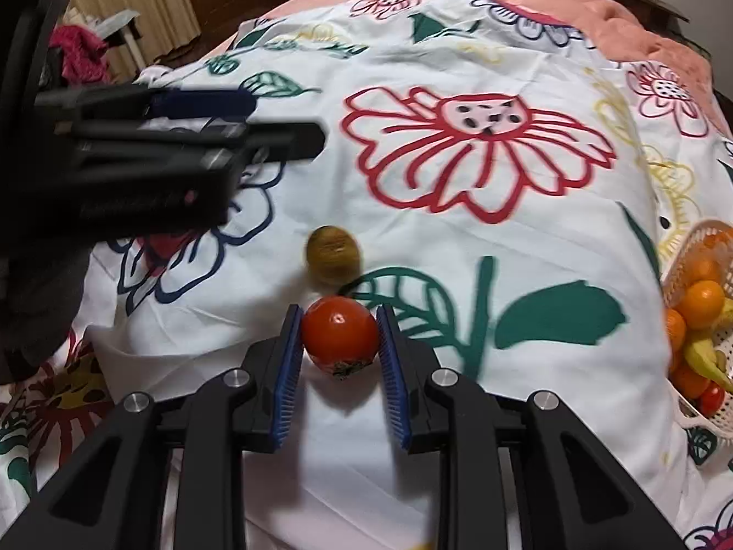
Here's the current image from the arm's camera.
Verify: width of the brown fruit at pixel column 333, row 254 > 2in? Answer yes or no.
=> no
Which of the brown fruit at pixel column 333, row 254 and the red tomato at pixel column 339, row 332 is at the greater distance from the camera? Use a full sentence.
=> Of the brown fruit at pixel column 333, row 254 and the red tomato at pixel column 339, row 332, the more distant from the viewpoint is the brown fruit.
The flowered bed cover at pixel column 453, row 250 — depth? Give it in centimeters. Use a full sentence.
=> The flowered bed cover at pixel column 453, row 250 lies at roughly 15.5cm from the camera.
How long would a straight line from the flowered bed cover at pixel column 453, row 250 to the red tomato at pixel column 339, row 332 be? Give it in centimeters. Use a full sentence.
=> The estimated distance from the red tomato at pixel column 339, row 332 to the flowered bed cover at pixel column 453, row 250 is 7.6cm.
